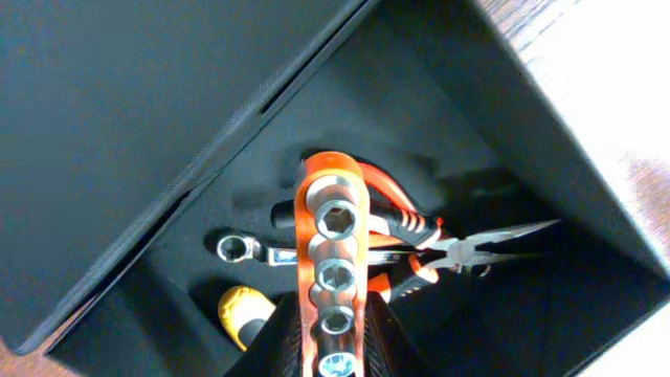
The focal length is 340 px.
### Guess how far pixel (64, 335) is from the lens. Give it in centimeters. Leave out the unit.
13.1

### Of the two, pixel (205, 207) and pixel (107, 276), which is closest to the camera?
pixel (107, 276)

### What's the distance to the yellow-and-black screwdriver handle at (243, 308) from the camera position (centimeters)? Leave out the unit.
19.4

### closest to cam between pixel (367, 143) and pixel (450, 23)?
pixel (450, 23)

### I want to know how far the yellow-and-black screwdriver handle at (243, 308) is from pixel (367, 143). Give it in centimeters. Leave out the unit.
11.8

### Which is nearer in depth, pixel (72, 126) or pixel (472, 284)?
pixel (72, 126)

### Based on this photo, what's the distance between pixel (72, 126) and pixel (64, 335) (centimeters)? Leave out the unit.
8.1

